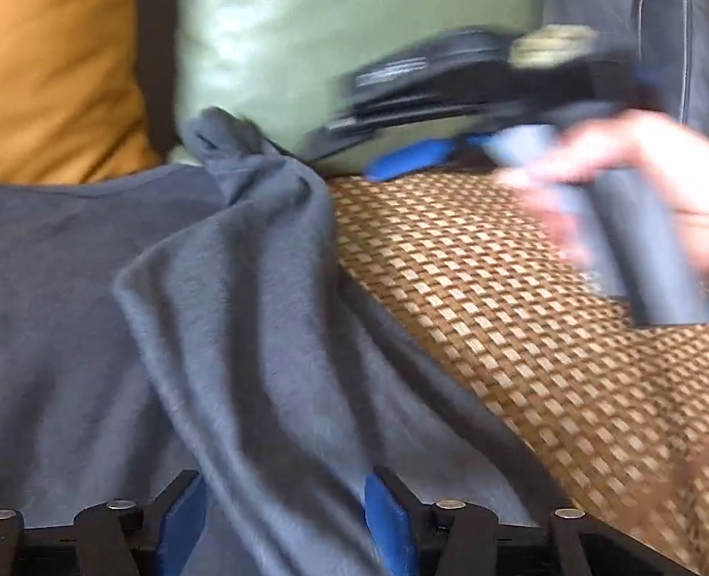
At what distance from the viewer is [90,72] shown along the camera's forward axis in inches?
13.13

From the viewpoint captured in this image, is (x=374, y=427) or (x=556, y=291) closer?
(x=374, y=427)

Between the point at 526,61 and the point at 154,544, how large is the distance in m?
0.229

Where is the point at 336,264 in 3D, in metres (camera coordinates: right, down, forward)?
(-0.009, -0.013, 0.295)

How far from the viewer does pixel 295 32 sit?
1.326 feet

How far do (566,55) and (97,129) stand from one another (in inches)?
12.17

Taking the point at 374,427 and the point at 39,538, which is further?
the point at 374,427

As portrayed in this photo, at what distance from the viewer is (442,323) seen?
0.311 metres

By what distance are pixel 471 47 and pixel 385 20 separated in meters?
0.243

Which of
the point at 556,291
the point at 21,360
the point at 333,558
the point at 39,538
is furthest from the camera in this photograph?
the point at 556,291

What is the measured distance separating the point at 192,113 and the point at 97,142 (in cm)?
9.6

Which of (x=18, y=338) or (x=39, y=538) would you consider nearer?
(x=39, y=538)

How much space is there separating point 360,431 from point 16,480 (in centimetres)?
13.0

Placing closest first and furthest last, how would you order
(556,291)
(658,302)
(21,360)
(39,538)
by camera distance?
(39,538)
(21,360)
(658,302)
(556,291)

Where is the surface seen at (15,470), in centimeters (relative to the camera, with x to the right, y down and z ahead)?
(-12.1, 6.4, 16.0)

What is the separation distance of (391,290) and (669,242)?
163mm

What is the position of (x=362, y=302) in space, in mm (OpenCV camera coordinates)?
(4, 7, 277)

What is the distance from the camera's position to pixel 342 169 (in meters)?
0.462

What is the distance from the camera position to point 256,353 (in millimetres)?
226

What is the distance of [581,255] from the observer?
285 mm

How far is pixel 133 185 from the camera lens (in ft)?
1.122

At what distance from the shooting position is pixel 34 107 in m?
0.315

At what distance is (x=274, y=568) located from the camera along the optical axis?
0.516 ft
